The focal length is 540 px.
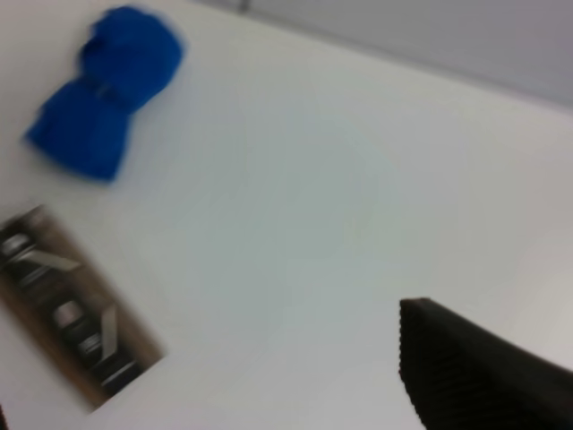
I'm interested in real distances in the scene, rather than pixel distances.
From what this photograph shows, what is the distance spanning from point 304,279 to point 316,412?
109mm

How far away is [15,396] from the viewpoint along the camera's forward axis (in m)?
0.409

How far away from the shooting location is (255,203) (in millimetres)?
488

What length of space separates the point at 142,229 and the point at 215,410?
0.162m

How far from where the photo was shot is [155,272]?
46.2cm

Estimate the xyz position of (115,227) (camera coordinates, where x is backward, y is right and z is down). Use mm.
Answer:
(-464, -147, 10)

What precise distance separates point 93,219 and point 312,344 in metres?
0.212

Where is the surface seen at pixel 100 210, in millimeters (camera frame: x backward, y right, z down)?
(-463, -158, -4)

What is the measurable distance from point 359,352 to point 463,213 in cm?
16.2

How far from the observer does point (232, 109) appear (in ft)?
1.664

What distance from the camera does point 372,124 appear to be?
1.709ft

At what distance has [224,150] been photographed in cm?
49.6

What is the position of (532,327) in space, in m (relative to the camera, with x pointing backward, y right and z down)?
(-0.485, 0.215, 0.098)

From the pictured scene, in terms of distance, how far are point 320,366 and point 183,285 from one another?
0.134m

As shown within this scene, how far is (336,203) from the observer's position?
1.630 ft

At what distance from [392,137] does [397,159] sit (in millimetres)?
23

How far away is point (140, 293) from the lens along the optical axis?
17.94 inches

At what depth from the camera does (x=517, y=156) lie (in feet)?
1.735
